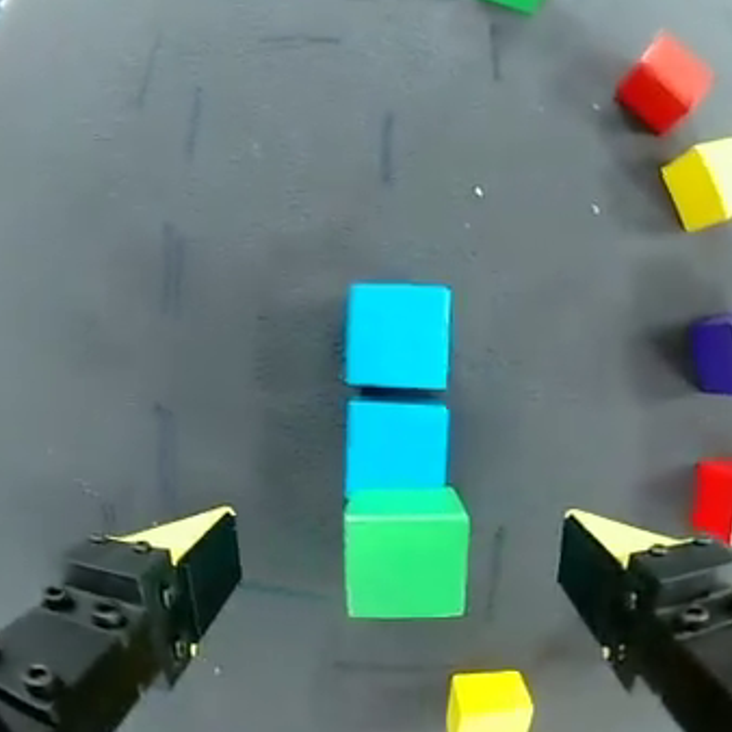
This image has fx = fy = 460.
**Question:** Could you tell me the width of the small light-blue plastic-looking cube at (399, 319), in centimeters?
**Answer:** 3.0 centimeters

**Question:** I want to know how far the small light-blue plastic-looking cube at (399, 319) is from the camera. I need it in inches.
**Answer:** 5.3 inches

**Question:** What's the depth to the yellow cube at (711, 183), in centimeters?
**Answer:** 14.1 centimeters

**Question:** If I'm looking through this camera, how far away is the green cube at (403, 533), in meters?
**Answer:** 0.105 meters

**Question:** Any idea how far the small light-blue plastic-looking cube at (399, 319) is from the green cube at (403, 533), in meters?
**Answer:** 0.062 meters

